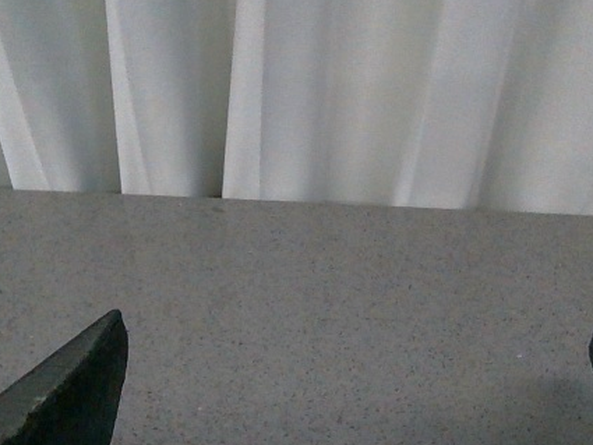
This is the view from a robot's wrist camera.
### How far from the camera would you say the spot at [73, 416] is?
around 80 mm

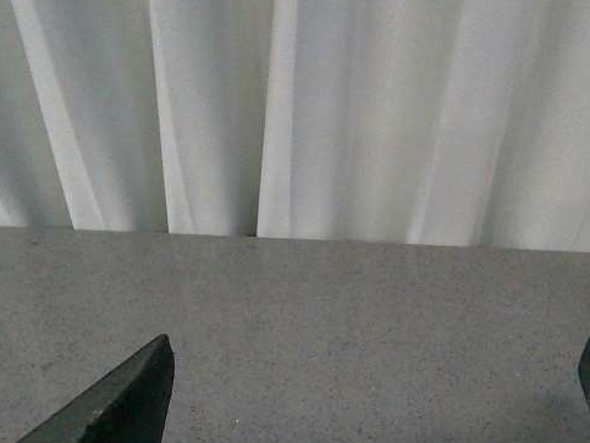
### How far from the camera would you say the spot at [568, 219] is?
around 627 mm

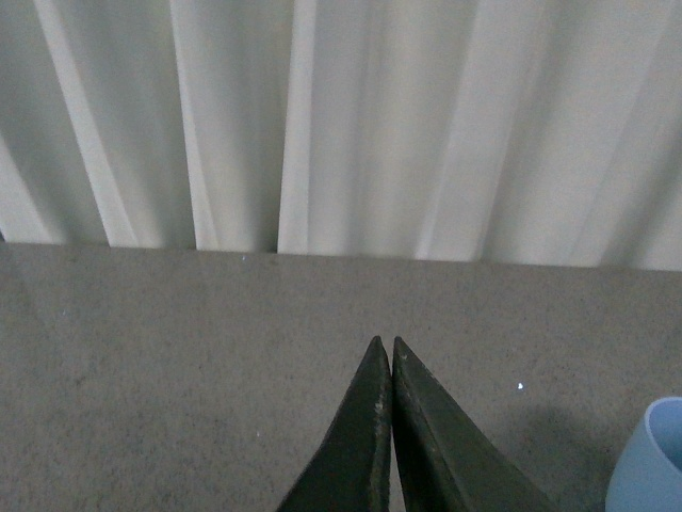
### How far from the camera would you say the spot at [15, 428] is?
around 373 mm

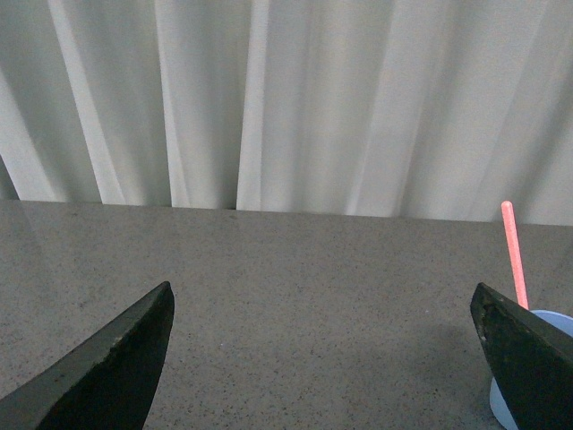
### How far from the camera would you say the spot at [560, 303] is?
around 489 mm

